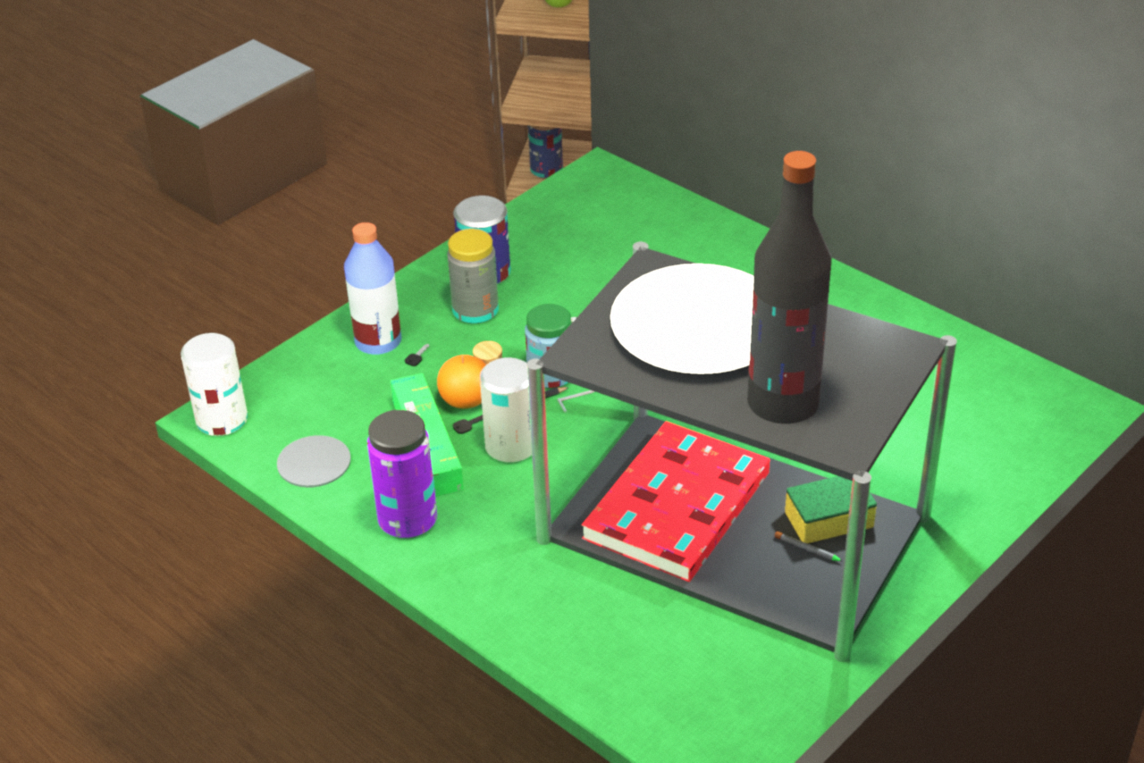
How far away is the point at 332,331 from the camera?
239.7cm

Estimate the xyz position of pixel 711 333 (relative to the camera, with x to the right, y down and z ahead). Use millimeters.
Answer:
(154, -53, 1933)

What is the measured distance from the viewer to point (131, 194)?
4194mm

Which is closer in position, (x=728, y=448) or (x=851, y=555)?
(x=851, y=555)

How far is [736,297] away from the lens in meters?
1.98

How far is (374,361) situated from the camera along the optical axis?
234.6 cm

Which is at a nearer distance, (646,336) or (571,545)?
(646,336)

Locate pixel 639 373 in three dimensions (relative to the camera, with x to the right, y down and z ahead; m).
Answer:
(0.073, -0.009, 1.891)

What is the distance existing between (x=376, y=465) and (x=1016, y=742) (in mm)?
831

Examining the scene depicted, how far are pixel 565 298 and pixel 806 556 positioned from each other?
58.5 centimetres

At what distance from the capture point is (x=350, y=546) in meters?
2.08

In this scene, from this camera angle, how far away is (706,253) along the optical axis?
2512 mm

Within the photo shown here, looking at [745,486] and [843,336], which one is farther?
[745,486]

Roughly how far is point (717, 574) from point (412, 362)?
55.3 cm

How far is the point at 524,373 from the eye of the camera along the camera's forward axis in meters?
2.13

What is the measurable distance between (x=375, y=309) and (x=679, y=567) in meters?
0.58

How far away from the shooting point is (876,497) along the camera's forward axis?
210.9 centimetres
